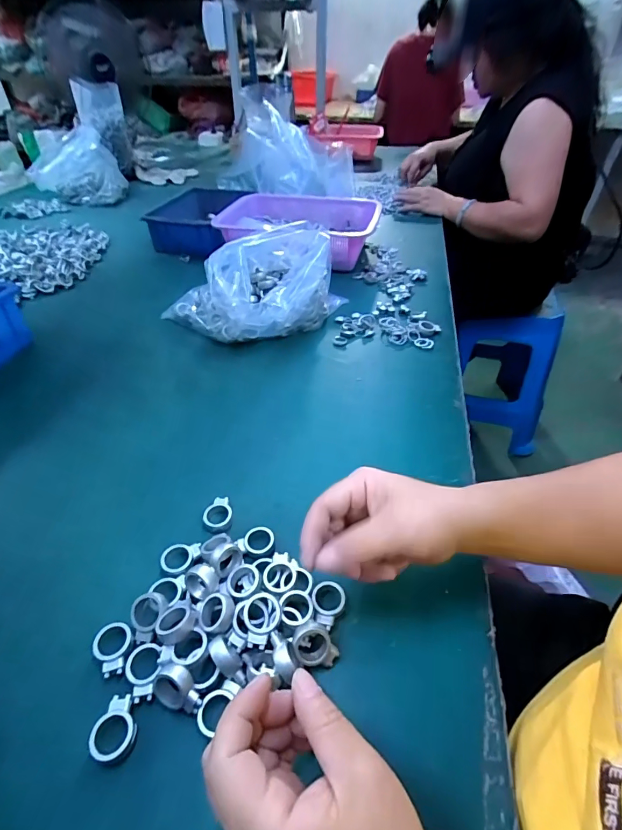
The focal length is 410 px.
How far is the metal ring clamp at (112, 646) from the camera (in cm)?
29.3
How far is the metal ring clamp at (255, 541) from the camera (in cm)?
35.5
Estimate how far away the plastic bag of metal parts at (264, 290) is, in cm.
62.1
